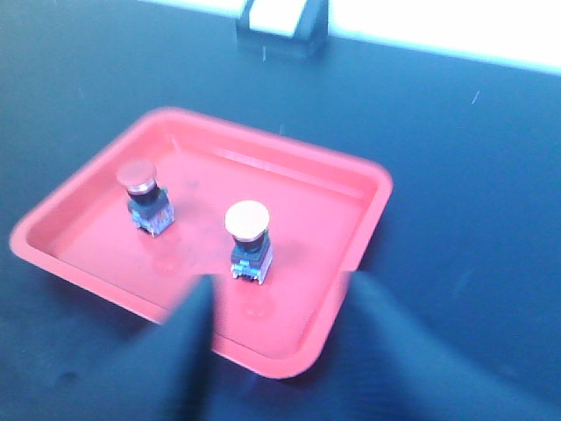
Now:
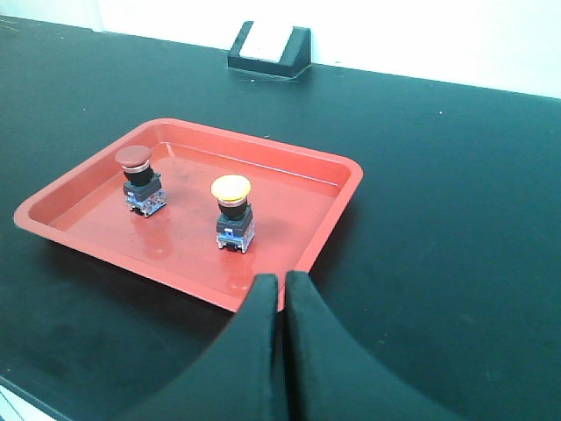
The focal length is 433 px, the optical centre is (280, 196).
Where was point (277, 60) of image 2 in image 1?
[291, 34]
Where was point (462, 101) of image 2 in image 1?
[497, 85]
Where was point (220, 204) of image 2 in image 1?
[235, 239]
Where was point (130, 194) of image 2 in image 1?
[135, 213]
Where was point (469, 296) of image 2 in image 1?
[510, 342]
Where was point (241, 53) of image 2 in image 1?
[251, 25]
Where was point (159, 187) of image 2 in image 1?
[167, 204]
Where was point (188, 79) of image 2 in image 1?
[193, 55]
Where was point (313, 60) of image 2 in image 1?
[330, 33]
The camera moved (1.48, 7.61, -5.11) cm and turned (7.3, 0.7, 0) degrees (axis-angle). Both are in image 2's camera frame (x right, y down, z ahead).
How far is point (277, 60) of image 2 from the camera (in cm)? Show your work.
In image 1: (291, 34)
Lens distortion: small
With the camera's turn undone = (291, 34) rotated by (-7.3, -0.7, 0) degrees = (285, 94)
Shift in y = 94 - 60 = 34 px
Pixels from centre = 94 - 196 = -102 px
Depth = (focal length * move down - pixels from centre * move ahead) / shift = (433 * 7.61 - (-102) * (-5.11)) / 34 = (3295.13 - 521.22) / 34 = 2773.91 / 34 = 81.6 cm
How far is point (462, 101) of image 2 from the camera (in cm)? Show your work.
In image 1: (497, 85)
Lens distortion: small
With the camera's turn undone = (497, 85) rotated by (-7.3, -0.7, 0) degrees = (485, 143)
Shift in y = 143 - 101 = 42 px
Pixels from centre = 143 - 196 = -53 px
Depth = (focal length * move down - pixels from centre * move ahead) / shift = (433 * 7.61 - (-53) * (-5.11)) / 42 = (3295.13 - 270.83) / 42 = 3024.3 / 42 = 72.0 cm
